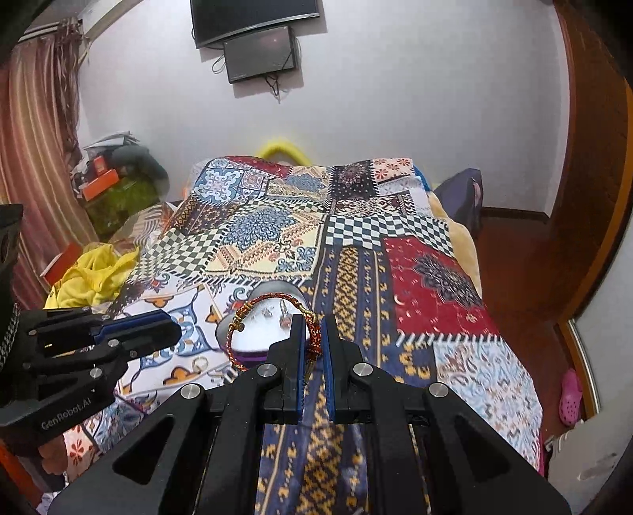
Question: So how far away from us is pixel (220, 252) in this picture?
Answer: 37.7 cm

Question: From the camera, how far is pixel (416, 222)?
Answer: 42.9 cm

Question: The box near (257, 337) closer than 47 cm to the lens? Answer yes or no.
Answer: Yes

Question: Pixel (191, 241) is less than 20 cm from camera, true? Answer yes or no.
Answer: No

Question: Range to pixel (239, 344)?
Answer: 22.2 cm

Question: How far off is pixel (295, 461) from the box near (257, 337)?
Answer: 12.3 cm

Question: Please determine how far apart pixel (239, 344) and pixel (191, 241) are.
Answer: 27.4 cm

